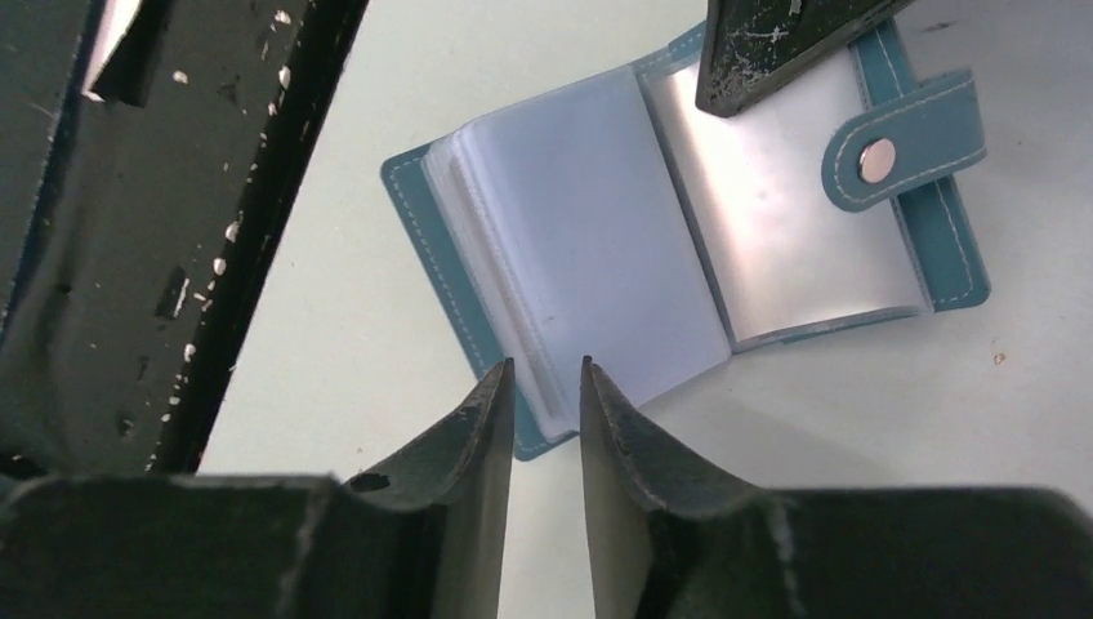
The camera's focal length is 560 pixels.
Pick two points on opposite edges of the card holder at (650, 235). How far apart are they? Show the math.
Physical span ≈ 14.3 cm
Edge pixels: (442, 301), (978, 116)
Span in the image = √((978 − 442)² + (301 − 116)²) = 567 px
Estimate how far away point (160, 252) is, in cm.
18.6
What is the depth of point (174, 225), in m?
0.185
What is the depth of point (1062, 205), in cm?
18.7
